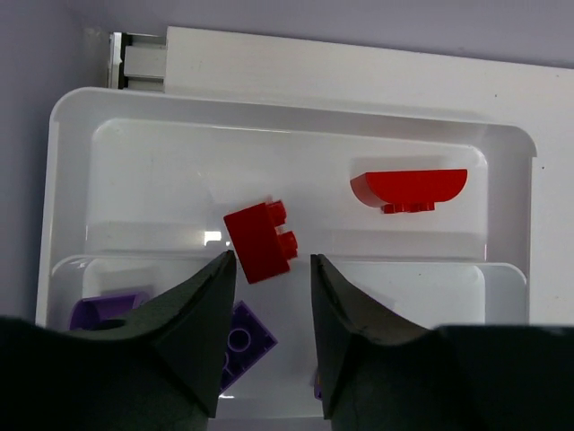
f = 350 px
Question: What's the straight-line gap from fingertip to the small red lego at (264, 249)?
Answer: 2.4 centimeters.

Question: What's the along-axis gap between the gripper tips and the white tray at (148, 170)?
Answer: 7.8 centimeters.

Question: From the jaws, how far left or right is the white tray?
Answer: Left 8.0 centimeters.

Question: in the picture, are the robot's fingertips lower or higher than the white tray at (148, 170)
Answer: Lower.

